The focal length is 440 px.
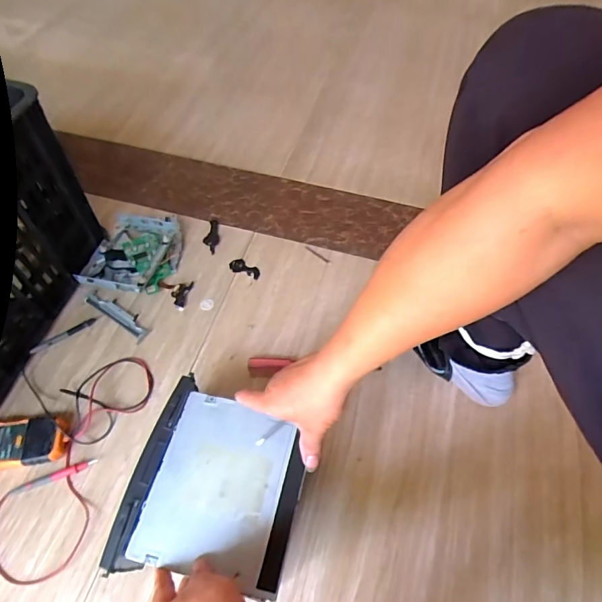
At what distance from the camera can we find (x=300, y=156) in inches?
36.73

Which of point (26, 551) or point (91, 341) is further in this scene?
point (91, 341)

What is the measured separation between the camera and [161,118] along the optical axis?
2.953ft

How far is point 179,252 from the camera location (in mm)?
782

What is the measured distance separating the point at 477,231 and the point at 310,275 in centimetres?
51.2

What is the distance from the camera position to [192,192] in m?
0.860

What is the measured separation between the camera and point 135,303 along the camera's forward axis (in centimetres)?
72.4

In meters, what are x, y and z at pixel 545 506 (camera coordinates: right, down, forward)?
(0.319, 0.268, 0.579)

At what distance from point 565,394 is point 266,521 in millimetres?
304

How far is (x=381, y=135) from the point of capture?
0.976m

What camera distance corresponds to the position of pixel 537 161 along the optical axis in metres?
0.240

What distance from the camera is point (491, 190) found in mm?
256

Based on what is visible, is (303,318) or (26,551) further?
(303,318)

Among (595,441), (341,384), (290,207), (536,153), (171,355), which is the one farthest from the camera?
(290,207)

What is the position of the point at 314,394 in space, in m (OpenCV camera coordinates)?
(0.013, 0.089, 0.423)

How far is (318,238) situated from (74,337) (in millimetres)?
438

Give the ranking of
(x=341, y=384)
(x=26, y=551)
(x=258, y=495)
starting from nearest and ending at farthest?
(x=341, y=384) < (x=258, y=495) < (x=26, y=551)

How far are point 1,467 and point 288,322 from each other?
44.0cm

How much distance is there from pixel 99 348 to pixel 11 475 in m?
0.199

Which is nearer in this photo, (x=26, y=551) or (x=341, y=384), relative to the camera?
(x=341, y=384)

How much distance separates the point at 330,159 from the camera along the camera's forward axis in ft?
3.004

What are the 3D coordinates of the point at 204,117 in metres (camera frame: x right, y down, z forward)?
(-0.198, -0.376, 0.910)

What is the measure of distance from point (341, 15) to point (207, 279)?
91.2 centimetres
